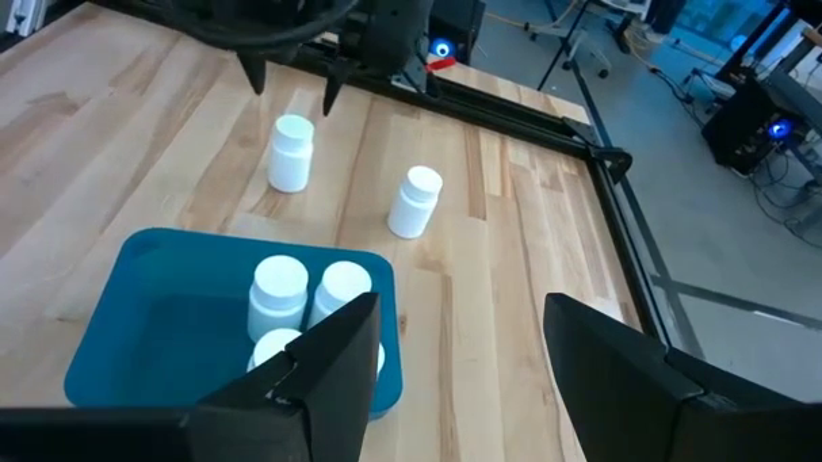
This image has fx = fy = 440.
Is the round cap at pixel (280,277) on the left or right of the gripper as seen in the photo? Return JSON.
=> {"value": "left"}
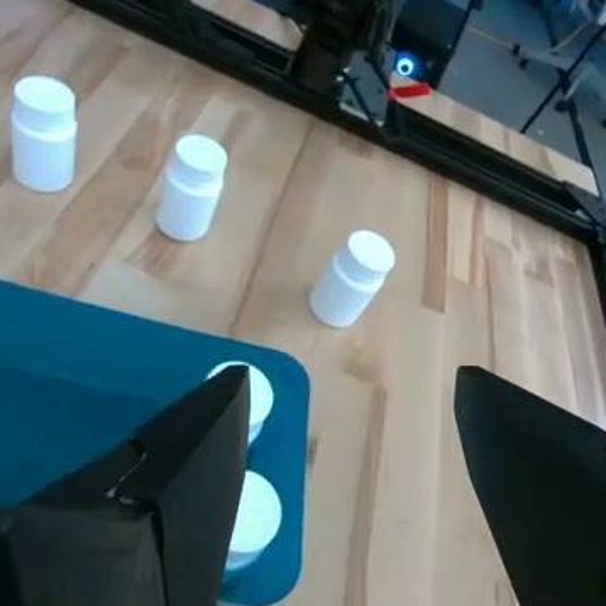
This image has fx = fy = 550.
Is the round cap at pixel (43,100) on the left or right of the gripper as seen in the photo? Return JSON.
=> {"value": "left"}
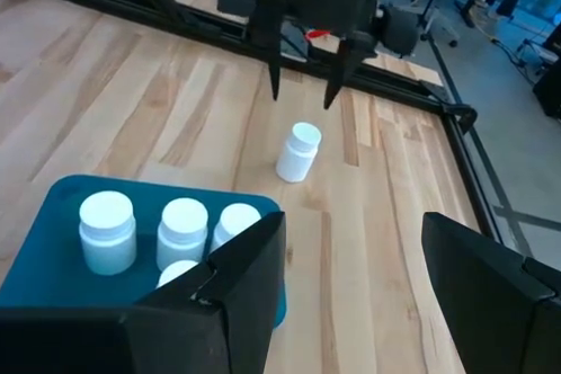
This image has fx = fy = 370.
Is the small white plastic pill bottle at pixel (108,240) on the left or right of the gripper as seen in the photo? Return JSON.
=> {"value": "left"}
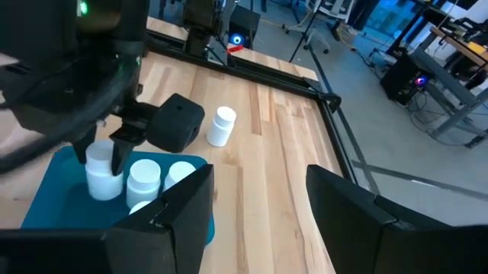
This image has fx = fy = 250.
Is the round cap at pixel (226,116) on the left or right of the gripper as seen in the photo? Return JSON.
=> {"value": "left"}
